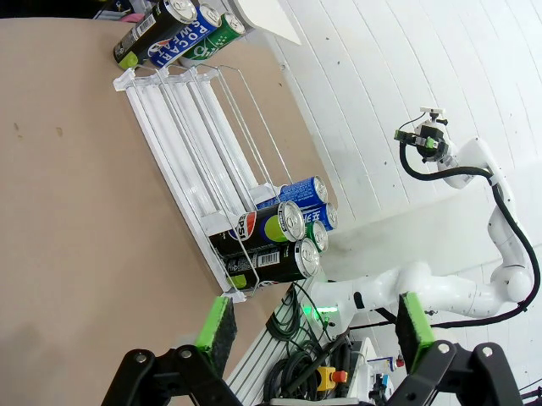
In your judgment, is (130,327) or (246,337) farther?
(246,337)

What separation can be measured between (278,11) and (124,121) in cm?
122.2

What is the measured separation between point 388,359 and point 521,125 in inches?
63.44

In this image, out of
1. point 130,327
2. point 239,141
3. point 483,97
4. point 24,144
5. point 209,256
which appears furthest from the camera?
point 483,97

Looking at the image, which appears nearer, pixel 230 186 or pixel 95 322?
pixel 95 322

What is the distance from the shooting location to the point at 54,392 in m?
0.208

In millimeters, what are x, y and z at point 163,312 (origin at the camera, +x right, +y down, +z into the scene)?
(-136, 135, 360)

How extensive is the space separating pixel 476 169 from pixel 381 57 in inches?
49.73

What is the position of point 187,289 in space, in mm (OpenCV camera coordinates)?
(-114, 115, 405)

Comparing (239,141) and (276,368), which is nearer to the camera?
(239,141)

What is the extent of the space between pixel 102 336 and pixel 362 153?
1.866 meters

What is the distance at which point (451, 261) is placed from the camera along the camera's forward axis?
175.2 centimetres

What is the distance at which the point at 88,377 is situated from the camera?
0.247m

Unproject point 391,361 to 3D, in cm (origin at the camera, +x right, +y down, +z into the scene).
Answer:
(48.5, 61.9, 105.4)

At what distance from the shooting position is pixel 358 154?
191.9 centimetres

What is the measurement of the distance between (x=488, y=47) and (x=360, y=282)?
1.689 meters

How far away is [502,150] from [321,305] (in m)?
1.560

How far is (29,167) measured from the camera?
0.836ft

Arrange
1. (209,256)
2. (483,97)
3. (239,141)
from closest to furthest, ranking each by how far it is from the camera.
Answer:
1. (209,256)
2. (239,141)
3. (483,97)

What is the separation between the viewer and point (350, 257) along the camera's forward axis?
2082 millimetres

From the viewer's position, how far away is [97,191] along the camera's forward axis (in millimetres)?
327

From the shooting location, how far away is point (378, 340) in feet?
6.422

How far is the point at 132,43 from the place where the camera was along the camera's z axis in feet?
1.190
